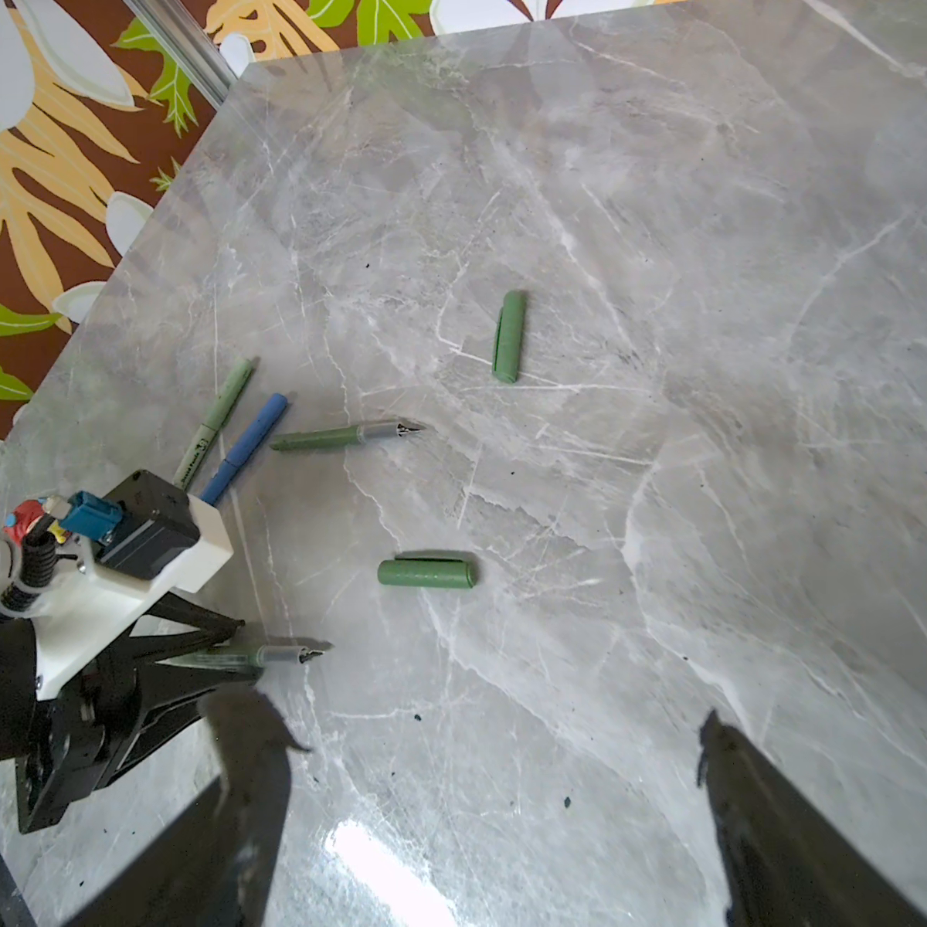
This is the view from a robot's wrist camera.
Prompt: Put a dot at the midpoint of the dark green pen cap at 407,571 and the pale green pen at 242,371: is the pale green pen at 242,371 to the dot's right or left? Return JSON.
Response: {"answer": "left"}

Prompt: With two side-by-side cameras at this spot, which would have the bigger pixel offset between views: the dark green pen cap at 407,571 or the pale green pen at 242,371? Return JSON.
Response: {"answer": "the dark green pen cap"}

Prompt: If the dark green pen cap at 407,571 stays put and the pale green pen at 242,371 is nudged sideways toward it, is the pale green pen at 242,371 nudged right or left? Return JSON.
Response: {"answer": "right"}

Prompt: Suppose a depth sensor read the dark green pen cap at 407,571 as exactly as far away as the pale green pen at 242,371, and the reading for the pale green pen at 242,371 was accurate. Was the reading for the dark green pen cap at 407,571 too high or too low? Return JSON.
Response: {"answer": "too high"}

